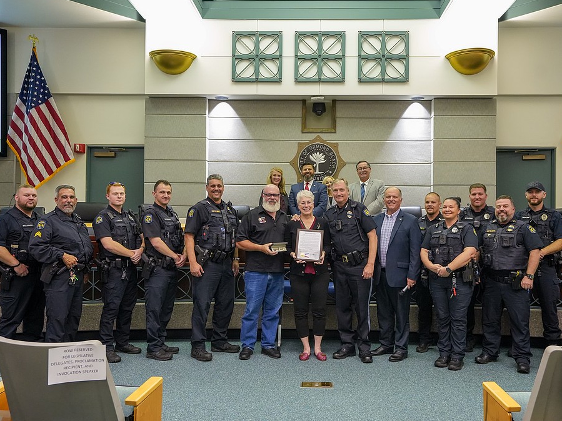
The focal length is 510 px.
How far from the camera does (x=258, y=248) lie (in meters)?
4.66

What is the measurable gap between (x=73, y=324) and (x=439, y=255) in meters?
3.26

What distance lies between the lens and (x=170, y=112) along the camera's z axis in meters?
8.08

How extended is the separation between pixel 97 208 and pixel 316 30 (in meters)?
4.18

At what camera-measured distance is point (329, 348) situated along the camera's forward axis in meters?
5.02

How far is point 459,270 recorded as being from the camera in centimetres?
436

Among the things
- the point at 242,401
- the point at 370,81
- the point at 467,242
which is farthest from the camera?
the point at 370,81

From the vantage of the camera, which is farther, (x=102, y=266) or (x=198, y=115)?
(x=198, y=115)

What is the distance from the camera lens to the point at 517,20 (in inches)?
305

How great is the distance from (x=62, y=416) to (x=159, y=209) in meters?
3.04

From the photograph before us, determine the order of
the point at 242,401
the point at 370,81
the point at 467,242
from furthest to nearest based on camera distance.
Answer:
the point at 370,81, the point at 467,242, the point at 242,401

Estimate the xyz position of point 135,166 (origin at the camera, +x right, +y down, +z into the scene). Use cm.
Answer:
(-244, -74, 867)

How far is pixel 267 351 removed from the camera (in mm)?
4691

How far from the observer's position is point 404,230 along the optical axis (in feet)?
15.5

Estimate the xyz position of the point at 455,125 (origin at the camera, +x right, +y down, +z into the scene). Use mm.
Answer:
(2723, -1332, 7799)

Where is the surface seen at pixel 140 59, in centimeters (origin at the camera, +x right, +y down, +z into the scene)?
(-228, -247, 838)

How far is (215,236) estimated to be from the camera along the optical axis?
473 cm

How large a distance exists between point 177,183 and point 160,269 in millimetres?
3559

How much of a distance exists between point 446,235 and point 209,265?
7.10ft

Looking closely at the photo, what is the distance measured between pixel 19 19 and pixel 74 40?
0.79m

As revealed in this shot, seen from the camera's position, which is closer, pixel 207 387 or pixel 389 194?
pixel 207 387

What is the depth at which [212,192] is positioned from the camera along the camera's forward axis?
15.7 ft

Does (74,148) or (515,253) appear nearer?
(515,253)
